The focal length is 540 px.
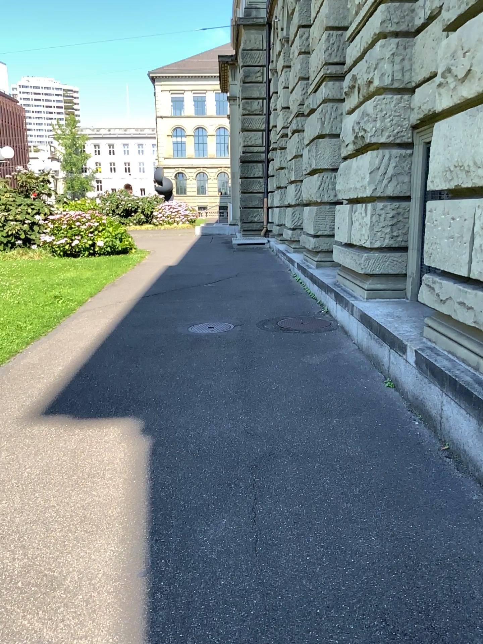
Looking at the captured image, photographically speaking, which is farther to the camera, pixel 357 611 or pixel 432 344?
pixel 432 344

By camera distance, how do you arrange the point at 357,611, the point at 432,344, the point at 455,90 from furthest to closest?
the point at 432,344 > the point at 455,90 > the point at 357,611

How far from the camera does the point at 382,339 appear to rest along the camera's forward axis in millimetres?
4750

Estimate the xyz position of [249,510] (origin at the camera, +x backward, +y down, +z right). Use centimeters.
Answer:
(-262, 95, 4)

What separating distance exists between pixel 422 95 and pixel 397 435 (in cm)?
306

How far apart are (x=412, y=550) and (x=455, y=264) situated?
180 cm

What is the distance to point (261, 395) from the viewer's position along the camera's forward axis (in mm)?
4121

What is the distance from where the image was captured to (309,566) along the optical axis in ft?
7.19

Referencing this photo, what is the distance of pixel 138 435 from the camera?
3510mm

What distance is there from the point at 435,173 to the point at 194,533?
8.52 feet

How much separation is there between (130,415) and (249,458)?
1.09m

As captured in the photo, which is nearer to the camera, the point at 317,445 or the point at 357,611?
the point at 357,611

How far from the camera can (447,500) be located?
2605 millimetres

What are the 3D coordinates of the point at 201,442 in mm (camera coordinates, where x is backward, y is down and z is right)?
(-3373, 804, -247)

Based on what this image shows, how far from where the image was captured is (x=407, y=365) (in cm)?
392

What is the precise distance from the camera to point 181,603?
2.03m

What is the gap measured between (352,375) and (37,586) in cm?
295

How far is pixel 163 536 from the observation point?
8.03ft

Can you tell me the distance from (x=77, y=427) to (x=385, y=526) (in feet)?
7.04

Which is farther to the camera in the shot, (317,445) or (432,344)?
(432,344)

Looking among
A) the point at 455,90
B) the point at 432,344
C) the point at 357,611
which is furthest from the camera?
the point at 432,344

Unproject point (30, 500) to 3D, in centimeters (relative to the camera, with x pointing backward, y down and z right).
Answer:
(-276, 96, -108)

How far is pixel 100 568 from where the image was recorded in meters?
2.23
